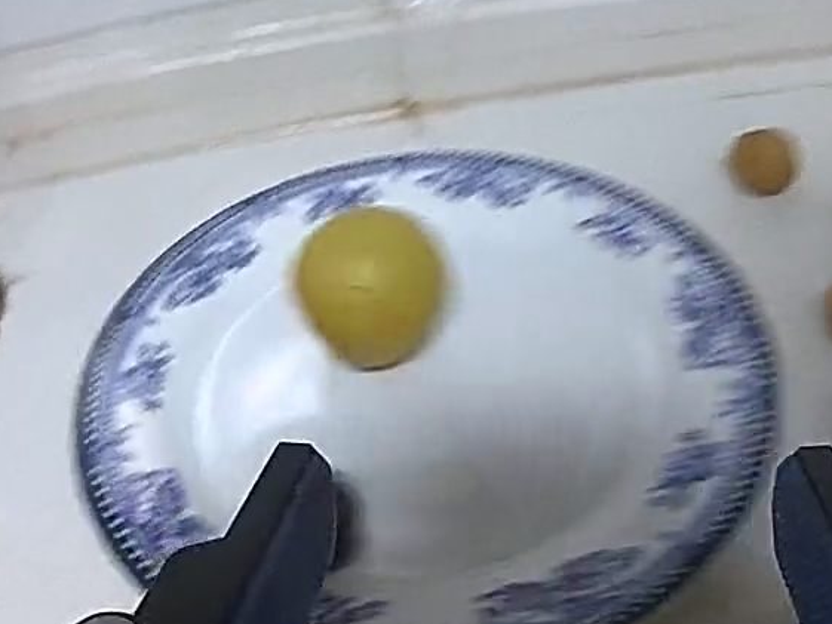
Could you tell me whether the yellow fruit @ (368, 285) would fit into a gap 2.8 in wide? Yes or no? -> Yes.
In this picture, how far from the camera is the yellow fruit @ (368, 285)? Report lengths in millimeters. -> 271 mm.
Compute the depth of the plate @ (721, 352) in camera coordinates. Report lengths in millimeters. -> 281 mm.
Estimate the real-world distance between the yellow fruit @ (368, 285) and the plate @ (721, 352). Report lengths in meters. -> 0.111 m.
